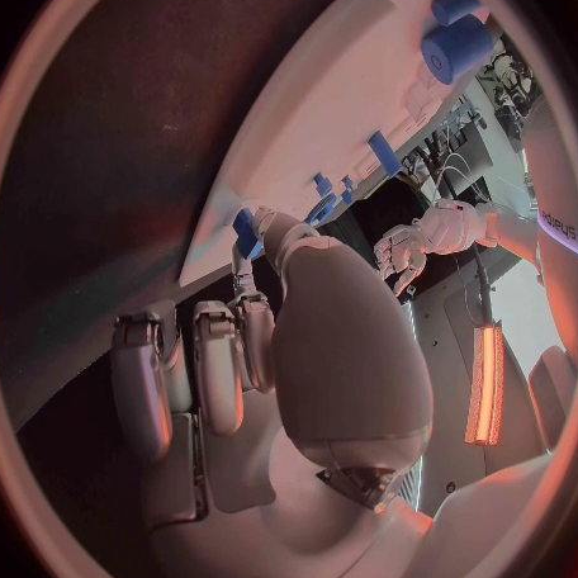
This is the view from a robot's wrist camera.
Let me know the depth of pixel x=189, y=256.
approximately 13.1 centimeters
Check whether pixel x=146, y=203 lies at a greater depth than pixel x=416, y=299.
no
How far from the camera would you say pixel x=133, y=228 is?
approximately 6.4 centimeters
Is it pixel x=431, y=356 or pixel x=436, y=280 that's closer to the camera?
pixel x=431, y=356
depth of pixel x=197, y=155
approximately 6.4 centimeters
What is the direct line distance between pixel x=133, y=228 and pixel x=416, y=299?
approximately 325.1 centimeters
